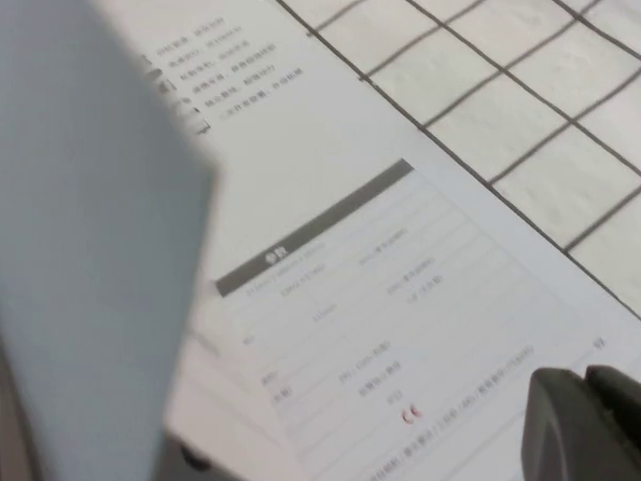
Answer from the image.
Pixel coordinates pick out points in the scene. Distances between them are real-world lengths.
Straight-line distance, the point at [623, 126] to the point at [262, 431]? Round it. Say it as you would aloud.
ten inches
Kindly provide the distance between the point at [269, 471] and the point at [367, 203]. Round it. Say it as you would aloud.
five inches
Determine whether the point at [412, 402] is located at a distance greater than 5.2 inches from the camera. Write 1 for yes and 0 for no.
1
